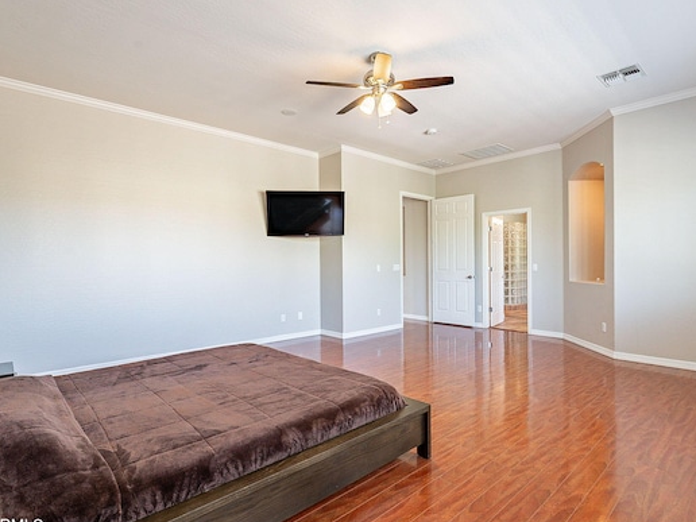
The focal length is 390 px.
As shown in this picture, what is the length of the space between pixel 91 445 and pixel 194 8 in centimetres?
283

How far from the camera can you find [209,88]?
419cm

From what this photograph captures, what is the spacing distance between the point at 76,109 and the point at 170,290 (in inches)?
87.1

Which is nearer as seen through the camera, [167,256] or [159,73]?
[159,73]

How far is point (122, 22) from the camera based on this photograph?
3.08 meters

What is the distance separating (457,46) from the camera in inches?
128

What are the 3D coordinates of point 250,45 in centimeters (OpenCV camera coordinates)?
(-80, -179, 335)

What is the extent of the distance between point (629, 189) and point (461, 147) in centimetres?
246

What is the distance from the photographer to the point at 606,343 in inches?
188

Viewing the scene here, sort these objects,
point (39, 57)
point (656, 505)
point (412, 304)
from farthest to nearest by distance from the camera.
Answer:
point (412, 304) → point (39, 57) → point (656, 505)

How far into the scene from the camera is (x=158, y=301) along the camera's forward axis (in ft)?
16.5

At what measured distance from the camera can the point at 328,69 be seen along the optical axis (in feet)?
12.1

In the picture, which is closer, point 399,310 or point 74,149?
point 74,149

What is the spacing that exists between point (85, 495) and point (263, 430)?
0.67 m

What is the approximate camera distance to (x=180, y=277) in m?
5.18

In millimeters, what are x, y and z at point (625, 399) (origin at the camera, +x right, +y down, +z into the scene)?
(2437, 1219, 3252)

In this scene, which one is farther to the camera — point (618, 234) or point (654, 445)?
point (618, 234)

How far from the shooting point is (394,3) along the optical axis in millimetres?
2743

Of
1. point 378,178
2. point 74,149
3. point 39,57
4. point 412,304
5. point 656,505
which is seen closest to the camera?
point 656,505

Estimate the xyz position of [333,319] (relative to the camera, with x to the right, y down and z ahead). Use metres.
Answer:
(-0.21, 0.94, 6.39)

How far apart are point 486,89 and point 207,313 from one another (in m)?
4.38

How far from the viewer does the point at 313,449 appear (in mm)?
1913

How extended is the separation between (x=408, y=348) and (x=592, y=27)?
4.11m
